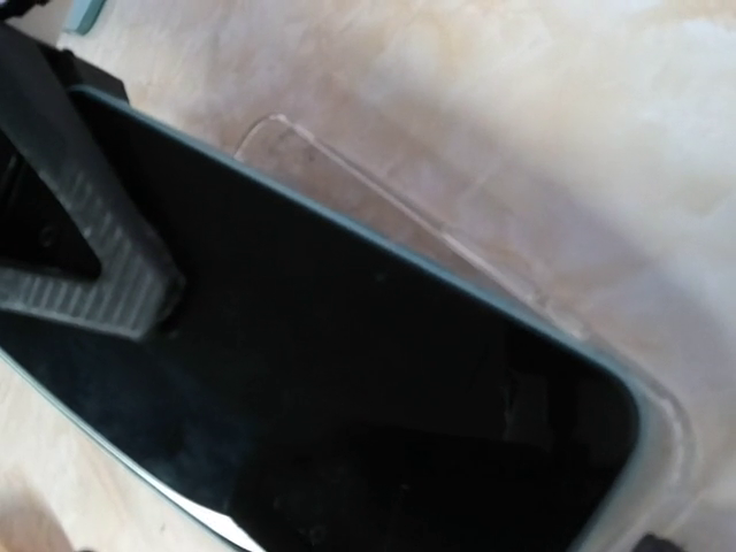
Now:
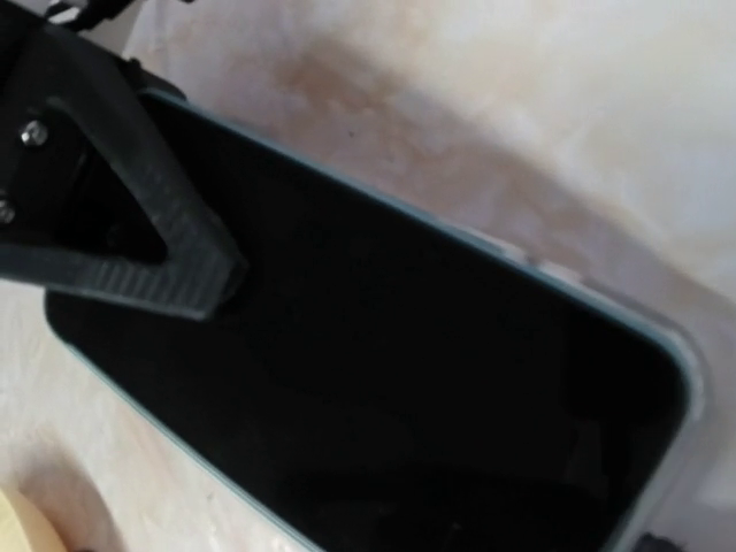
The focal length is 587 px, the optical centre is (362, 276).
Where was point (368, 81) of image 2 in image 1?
[298, 138]
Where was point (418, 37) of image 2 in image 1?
[340, 97]
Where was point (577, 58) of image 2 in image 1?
[475, 112]
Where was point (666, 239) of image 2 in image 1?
[550, 272]
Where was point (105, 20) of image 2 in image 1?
moved
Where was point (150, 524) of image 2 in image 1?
out of view
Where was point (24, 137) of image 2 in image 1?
out of view
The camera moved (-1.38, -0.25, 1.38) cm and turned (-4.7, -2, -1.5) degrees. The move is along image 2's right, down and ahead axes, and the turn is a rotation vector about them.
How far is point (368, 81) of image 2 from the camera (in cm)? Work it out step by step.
Match in image 1: (298, 138)
Lens distortion: small
With the camera's turn undone = (298, 138) rotated by (4.7, 2, 1.5) degrees = (322, 85)
Disparity in x = 322 − 368 = -46 px
Pixels from centre = 322 − 362 = -40 px
Depth = (focal length × move right − pixels from centre × move ahead) / disparity = (587 × (-1.38) − (-40) × 1.38) / (-46) = (-810.06 − (-55.2)) / (-46) = -754.86 / (-46) = 16.4 cm
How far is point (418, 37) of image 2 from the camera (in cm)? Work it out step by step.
Match in image 1: (340, 97)
Lens distortion: too large to triangulate
Depth ≈ 15.0 cm
